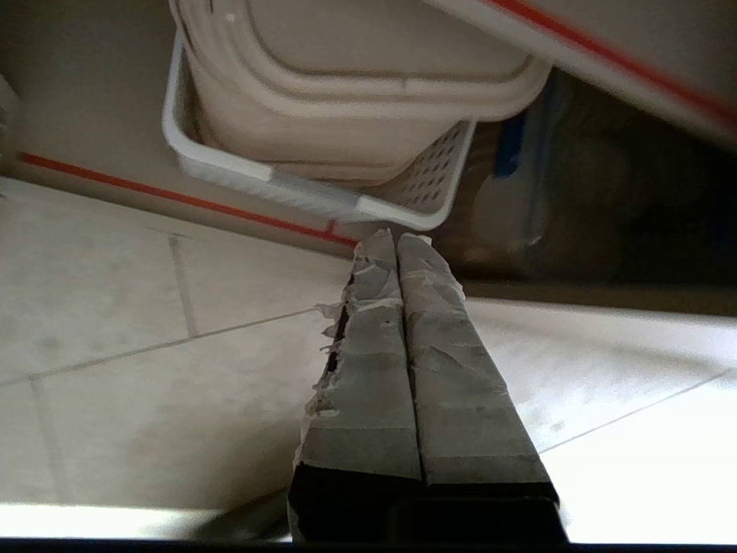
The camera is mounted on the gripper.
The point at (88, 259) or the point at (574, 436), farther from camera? the point at (574, 436)
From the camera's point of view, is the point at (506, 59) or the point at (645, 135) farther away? the point at (645, 135)
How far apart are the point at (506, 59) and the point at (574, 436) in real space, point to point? 29.8 inches
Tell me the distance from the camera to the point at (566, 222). 20.0 inches
